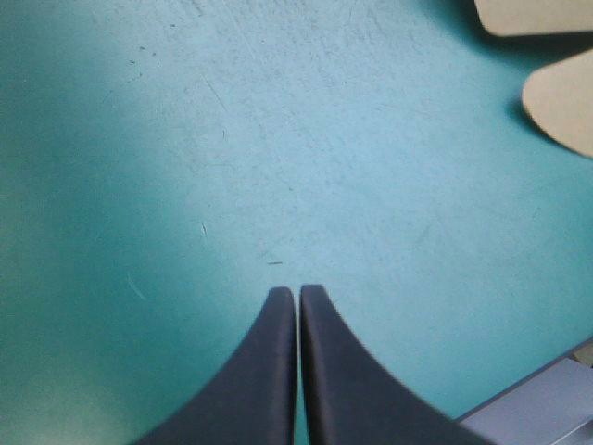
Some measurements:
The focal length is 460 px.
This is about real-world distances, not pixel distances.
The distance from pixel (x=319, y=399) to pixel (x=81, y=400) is 10 in.
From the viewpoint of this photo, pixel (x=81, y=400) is 10 in away.
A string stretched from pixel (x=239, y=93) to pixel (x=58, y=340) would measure 8 in.
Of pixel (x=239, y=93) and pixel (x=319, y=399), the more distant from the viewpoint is pixel (x=239, y=93).
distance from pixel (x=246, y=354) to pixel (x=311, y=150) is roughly 10 in
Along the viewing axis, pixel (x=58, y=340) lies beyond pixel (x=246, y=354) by 7 in.
